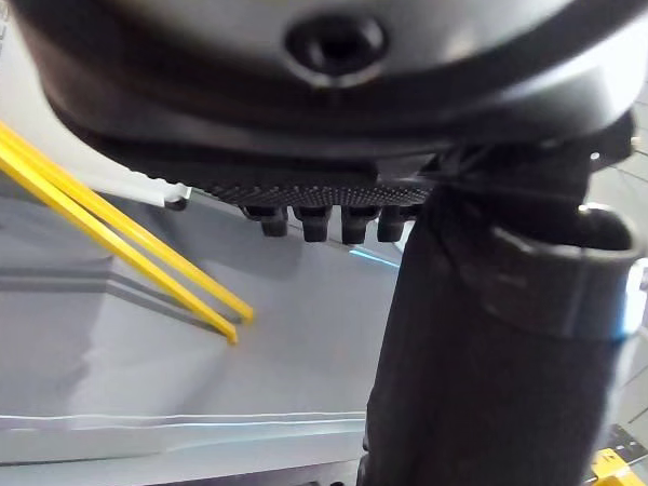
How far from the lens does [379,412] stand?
69 millimetres

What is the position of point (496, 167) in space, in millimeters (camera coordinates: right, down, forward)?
(27, -12, 51)

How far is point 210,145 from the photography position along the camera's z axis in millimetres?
52

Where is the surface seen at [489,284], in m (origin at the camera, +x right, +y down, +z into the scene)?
(0.026, 0.006, 0.049)

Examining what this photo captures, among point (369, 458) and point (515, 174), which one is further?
point (369, 458)

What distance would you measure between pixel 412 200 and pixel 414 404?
0.041m

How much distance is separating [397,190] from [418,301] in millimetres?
21

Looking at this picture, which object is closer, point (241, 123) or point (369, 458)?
point (241, 123)

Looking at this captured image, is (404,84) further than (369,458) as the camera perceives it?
No

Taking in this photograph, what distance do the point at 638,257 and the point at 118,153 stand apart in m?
0.077

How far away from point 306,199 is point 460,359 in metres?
0.045

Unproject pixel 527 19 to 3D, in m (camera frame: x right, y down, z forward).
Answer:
(0.025, -0.028, 0.041)

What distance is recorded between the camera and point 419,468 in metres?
0.061

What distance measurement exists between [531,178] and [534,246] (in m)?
0.012

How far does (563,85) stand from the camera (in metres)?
0.043

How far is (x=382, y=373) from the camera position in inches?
2.74

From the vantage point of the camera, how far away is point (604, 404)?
0.146ft

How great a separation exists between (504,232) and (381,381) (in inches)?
1.63

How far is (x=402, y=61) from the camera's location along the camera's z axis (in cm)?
4.4

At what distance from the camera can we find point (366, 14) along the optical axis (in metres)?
0.041

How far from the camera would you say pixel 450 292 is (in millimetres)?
53
